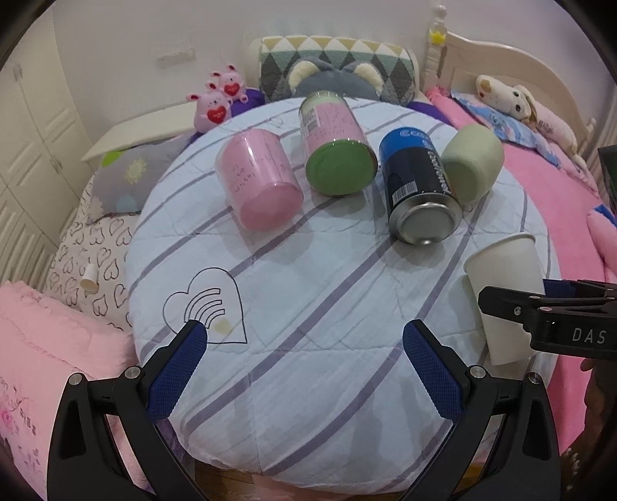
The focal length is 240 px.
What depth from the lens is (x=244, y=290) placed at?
170mm

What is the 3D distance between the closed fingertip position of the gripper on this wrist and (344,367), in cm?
4.8

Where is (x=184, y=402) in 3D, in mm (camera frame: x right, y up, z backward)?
(-81, -102, -124)

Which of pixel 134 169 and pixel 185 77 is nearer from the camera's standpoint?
pixel 134 169

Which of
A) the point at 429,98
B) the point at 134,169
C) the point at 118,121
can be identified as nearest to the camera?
the point at 134,169

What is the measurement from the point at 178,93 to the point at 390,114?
4.106 feet

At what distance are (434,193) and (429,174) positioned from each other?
2.2 cm

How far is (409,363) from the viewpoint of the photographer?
0.454 ft

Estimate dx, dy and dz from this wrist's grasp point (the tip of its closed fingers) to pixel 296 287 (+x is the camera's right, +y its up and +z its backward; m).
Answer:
(-0.004, 0.010, -0.042)

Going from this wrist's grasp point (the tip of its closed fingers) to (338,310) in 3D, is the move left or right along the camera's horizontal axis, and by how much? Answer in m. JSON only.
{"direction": "right", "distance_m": 0.025}

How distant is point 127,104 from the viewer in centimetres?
96.3

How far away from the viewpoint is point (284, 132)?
297 mm

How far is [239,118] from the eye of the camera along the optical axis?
0.331m

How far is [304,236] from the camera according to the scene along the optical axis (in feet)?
0.651

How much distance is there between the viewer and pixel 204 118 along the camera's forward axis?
53.0 centimetres

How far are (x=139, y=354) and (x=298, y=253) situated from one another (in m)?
0.157

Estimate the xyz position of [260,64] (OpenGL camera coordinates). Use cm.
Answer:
(-17.7, 77.9, -74.5)

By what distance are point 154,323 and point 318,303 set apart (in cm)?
12.7

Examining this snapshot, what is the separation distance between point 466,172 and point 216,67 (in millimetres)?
1267

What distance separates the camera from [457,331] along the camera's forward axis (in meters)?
0.148

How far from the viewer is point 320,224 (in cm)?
20.6

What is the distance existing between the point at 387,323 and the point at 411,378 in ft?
0.143

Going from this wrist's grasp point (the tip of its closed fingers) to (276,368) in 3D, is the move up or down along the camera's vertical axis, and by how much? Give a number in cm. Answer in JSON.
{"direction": "down", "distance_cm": 3.9}

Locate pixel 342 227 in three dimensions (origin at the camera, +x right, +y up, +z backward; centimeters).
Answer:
(3.4, 2.2, -20.4)

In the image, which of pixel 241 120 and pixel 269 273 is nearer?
pixel 269 273

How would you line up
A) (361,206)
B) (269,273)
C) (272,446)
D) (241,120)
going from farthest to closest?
(241,120), (361,206), (269,273), (272,446)

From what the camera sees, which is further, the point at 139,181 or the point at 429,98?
the point at 429,98
